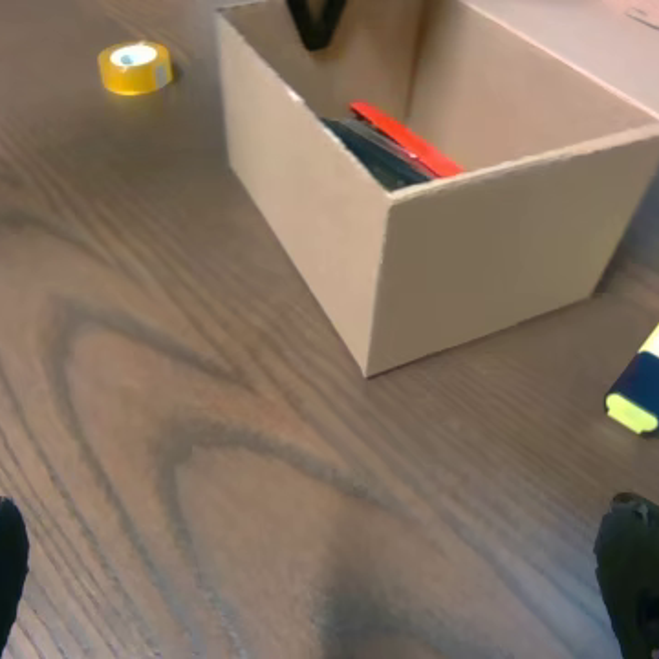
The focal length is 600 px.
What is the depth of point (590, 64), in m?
0.278
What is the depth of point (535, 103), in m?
0.306
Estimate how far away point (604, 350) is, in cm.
28.9
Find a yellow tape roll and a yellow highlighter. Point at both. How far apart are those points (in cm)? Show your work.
Yellow tape roll: pixel (132, 63), depth ≈ 45.0 cm
Yellow highlighter: pixel (648, 390), depth ≈ 25.4 cm
Gap in the image plane ≈ 36.0 cm
Depth gap = 45.0 - 25.4 = 19.6 cm
Straight-line distance = √(gap in the image plane² + depth gap²) = √(36.0² + 19.6²) = 41.0 cm
